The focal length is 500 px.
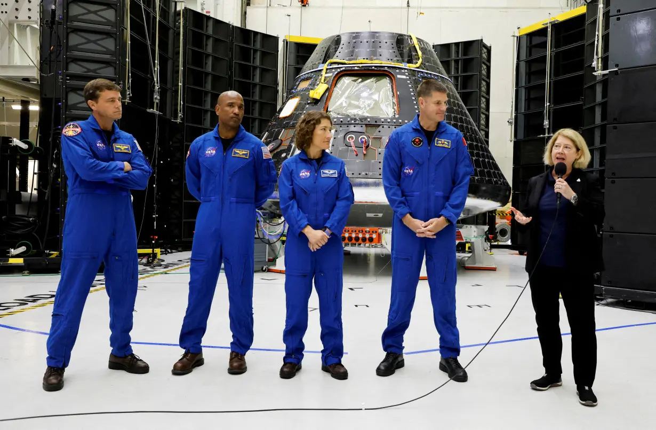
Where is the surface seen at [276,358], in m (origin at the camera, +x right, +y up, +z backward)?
(-0.35, -0.97, -3.34)

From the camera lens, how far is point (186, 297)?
544 cm

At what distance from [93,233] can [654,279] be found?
5130 millimetres

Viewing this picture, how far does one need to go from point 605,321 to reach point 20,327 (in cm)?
509

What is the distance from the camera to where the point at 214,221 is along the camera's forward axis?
3021 mm

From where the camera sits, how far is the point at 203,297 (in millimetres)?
3051

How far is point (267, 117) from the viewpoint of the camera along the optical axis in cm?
1132

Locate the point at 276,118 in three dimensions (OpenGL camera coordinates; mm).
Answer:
(-709, 1322, -6832)

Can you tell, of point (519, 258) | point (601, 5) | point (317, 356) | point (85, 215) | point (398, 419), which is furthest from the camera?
point (519, 258)

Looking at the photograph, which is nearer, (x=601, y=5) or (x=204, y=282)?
(x=204, y=282)

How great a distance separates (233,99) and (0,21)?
7.00 meters

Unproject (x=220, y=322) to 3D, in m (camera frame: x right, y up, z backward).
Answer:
(-0.94, -0.94, -4.34)

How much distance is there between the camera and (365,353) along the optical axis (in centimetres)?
350

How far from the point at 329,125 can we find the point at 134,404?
1.88 metres

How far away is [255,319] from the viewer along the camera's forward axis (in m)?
4.50

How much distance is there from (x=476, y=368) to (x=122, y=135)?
2.69 meters

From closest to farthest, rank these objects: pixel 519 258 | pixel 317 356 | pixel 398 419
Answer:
pixel 398 419 → pixel 317 356 → pixel 519 258

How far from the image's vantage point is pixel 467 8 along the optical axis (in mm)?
14422

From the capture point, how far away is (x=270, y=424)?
228 centimetres

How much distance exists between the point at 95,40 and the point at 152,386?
6.07m

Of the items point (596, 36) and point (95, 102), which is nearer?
point (95, 102)

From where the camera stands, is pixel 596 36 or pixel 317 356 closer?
pixel 317 356

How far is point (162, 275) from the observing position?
7.12 meters
